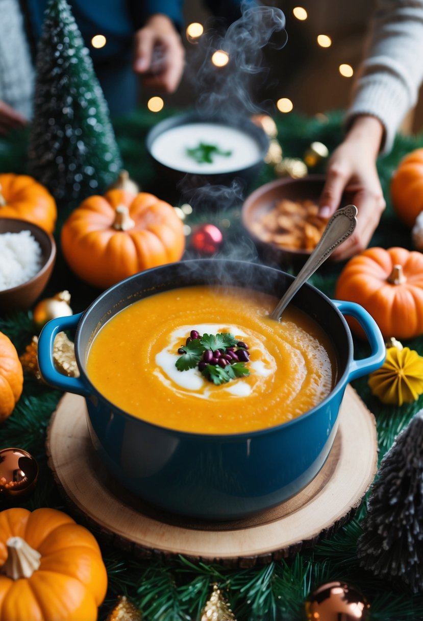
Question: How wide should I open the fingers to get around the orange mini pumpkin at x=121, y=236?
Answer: That'd be about 131 mm.

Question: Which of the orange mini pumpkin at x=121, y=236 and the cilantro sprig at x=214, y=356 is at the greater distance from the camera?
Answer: The orange mini pumpkin sits farther back.

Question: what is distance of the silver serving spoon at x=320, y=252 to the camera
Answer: Approximately 872 mm.

